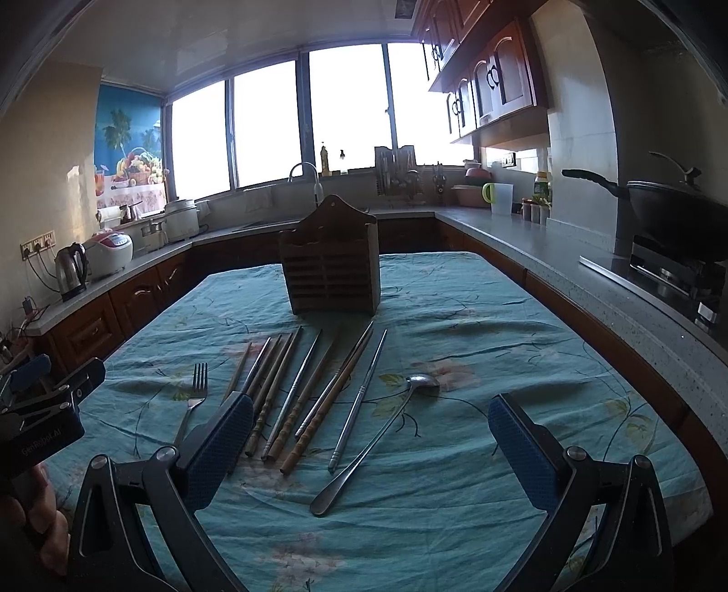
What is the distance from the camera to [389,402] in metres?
0.254

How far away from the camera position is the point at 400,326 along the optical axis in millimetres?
388

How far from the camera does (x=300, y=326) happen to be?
15.97 inches

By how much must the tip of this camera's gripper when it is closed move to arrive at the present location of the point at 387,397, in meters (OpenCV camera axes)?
(0.016, 0.045, 0.131)

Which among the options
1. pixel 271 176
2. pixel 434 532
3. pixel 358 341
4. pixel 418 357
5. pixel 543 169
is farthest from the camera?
pixel 271 176

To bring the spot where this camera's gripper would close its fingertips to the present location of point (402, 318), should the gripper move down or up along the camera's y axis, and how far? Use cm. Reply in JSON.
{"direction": "up", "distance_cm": 2.8}

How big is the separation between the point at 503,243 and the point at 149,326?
0.821 m

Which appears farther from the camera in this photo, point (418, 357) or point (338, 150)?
point (338, 150)

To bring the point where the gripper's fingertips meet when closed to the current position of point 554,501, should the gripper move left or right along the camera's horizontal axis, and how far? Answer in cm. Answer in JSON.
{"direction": "right", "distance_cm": 4.9}

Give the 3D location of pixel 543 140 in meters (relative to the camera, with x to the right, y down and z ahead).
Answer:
(0.856, -0.852, 0.992)

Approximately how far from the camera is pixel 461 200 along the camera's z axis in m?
1.611

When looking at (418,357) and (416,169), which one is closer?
(418,357)

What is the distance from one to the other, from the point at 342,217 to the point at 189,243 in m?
1.406

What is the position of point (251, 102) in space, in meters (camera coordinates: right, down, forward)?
(-0.960, -1.709, 1.656)

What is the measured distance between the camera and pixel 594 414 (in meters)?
0.189

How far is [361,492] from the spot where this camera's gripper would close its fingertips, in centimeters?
9.8

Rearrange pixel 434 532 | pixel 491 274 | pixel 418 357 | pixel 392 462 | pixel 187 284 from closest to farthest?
pixel 434 532 < pixel 392 462 < pixel 418 357 < pixel 491 274 < pixel 187 284

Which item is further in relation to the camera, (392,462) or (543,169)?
(543,169)

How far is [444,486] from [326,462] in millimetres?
92

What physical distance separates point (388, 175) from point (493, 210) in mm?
704

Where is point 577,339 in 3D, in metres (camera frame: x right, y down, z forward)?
(0.284, 0.037, 0.306)

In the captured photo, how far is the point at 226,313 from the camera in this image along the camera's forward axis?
0.482 meters

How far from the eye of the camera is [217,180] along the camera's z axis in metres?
1.900

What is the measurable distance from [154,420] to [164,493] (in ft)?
0.893

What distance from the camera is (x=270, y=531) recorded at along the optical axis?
5.36 inches

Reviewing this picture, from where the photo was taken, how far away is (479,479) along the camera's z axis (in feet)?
0.540

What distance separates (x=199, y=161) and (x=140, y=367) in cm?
231.8
